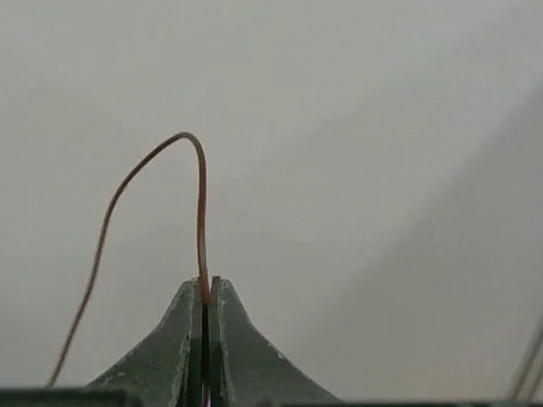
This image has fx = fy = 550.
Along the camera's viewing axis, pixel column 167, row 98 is 54 centimeters out.
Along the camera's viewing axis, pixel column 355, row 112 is 62 centimeters out.
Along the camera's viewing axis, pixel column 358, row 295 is 73 centimeters out.
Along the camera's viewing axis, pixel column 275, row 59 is 56 centimeters out.
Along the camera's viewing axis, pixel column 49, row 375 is 63 centimeters out.
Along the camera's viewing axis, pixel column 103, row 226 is 57 centimeters out.
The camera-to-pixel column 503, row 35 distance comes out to 64 centimeters.
